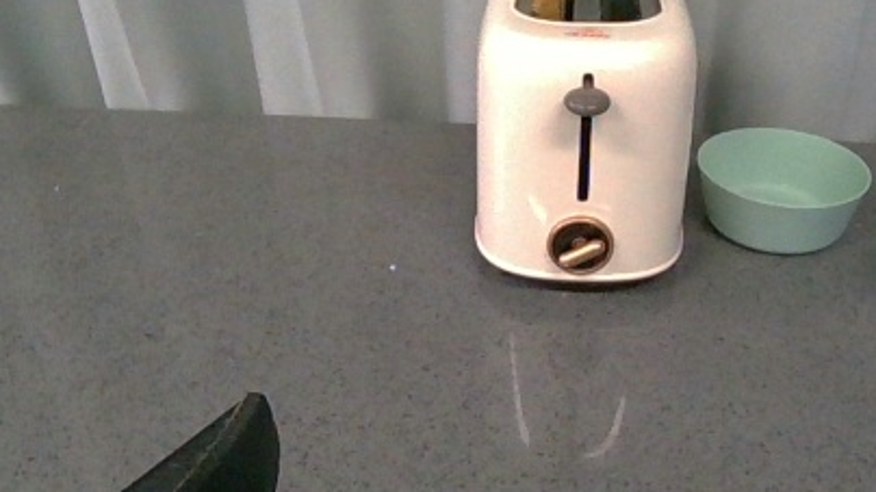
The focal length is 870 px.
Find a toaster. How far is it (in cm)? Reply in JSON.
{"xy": [584, 96], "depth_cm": 45.9}
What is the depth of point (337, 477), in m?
0.417
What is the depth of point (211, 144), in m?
0.738
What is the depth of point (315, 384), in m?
0.474
